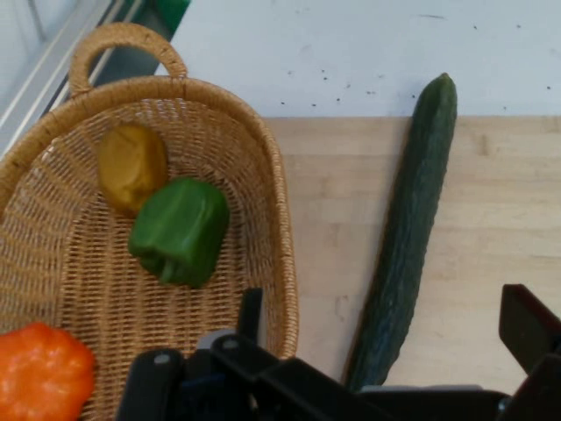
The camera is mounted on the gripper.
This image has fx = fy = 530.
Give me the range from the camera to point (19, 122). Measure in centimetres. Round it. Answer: 65 cm
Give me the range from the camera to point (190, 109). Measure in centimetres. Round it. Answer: 50 cm
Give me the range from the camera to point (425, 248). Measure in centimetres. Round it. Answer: 43 cm
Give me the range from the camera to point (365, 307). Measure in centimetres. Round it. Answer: 42 cm
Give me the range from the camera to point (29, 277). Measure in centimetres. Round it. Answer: 47 cm
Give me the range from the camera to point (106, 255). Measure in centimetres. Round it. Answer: 49 cm
